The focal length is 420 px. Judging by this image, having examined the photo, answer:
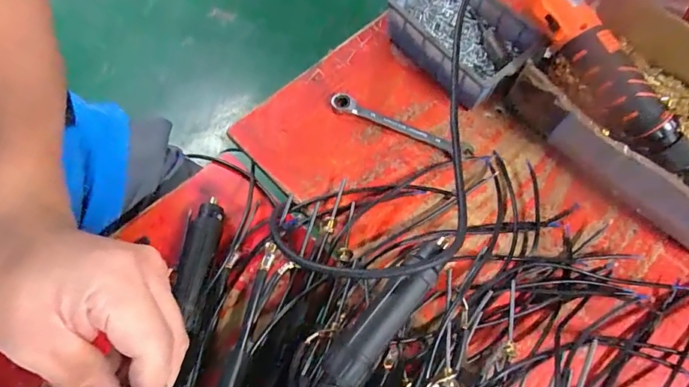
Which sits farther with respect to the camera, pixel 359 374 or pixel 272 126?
pixel 272 126

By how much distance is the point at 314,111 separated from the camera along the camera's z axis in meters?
0.449

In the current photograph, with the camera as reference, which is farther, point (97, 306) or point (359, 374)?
point (359, 374)

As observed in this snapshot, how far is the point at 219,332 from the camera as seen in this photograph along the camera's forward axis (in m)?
0.359

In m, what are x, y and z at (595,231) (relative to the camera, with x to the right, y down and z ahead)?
(0.241, 0.037, 0.391)

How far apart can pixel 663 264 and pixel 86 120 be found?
592mm

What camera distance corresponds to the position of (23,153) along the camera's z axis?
0.290 m

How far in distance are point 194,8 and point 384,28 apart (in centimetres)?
144.2

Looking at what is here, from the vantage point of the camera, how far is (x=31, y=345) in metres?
0.204

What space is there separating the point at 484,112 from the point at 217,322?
13.32 inches

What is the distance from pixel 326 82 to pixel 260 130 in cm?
9.2

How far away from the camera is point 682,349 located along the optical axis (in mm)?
350

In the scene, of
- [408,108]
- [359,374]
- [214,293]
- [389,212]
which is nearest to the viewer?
[359,374]

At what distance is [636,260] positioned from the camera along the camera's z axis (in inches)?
15.10

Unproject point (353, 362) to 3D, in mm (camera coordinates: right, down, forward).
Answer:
(6, 107, 263)

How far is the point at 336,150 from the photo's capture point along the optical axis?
0.428m

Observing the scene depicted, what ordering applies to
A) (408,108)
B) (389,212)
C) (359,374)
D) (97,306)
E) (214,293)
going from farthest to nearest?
(408,108) → (389,212) → (214,293) → (359,374) → (97,306)

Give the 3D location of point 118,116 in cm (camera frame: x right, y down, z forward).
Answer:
(-24.5, -8.3, 47.2)

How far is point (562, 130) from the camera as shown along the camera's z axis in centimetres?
39.5

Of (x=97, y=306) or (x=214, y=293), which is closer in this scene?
(x=97, y=306)

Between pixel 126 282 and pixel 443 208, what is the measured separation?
280mm

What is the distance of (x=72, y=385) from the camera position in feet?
0.672

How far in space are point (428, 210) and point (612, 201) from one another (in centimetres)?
18.0
